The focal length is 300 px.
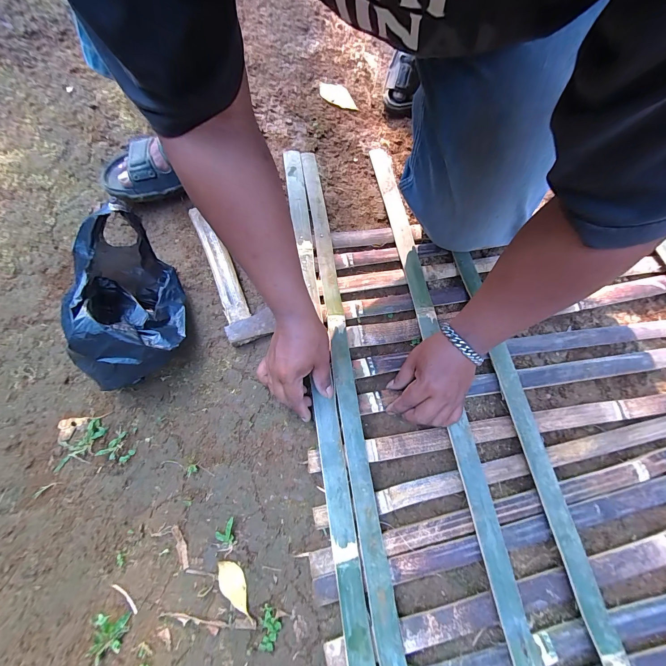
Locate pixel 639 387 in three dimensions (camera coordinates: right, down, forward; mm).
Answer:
(468, 83, 453)

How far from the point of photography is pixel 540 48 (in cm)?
29.7

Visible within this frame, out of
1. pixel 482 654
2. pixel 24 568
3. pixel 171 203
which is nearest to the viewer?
pixel 482 654

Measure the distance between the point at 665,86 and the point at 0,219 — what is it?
86.0 centimetres

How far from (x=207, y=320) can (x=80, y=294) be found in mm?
162

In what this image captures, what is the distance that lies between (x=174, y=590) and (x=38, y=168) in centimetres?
75.9

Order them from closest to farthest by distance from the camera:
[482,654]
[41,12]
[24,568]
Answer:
[482,654] < [24,568] < [41,12]

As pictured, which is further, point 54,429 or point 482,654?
point 54,429

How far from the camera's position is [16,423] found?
0.433 meters

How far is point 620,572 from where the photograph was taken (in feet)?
1.201

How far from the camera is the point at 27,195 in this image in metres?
0.553

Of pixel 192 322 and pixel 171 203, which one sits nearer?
pixel 192 322

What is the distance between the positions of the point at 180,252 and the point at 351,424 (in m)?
0.415

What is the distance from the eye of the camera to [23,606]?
1.195 feet

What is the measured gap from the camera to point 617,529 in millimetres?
394

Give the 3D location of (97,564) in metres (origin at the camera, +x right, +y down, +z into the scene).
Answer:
(-0.298, 0.293, 0.376)

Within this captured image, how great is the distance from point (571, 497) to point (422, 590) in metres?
0.229

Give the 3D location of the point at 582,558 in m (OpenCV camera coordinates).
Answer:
(0.299, 0.271, 0.356)

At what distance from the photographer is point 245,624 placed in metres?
0.356

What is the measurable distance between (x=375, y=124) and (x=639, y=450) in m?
0.741

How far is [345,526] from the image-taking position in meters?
0.368

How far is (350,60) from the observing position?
70.9cm

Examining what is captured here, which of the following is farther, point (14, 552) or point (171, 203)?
point (171, 203)
